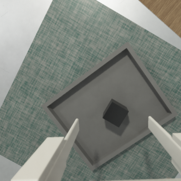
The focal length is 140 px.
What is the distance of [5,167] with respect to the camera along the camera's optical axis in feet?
1.046

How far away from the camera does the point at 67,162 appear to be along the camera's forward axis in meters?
0.298

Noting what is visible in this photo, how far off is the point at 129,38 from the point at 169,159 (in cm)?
25.5

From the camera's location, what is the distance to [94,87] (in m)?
0.269

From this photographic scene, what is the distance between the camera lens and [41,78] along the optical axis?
284 mm

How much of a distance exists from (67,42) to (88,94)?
107 millimetres

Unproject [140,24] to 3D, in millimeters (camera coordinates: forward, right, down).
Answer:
(248, 93, -122)

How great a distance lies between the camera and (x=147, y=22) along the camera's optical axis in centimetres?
24.5

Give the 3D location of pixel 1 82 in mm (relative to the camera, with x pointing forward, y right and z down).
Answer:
(297, -176, -16)

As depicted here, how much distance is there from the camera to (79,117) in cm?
28.0

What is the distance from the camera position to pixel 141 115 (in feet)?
0.863

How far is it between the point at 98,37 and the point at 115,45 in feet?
0.120

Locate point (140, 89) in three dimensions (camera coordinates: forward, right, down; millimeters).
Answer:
(257, 97, -3)

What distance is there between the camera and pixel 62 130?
0.274 meters

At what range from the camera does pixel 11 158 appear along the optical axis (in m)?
0.314

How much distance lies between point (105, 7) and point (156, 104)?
0.206m
